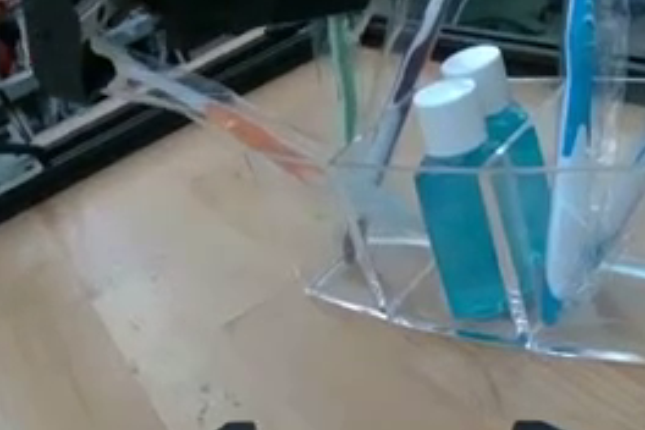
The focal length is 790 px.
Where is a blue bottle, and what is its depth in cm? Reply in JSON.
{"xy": [445, 106], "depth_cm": 26.6}
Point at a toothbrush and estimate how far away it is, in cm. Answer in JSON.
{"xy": [572, 189], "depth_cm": 26.9}
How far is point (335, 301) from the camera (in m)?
0.372
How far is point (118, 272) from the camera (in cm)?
47.8
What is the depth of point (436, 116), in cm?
26.8
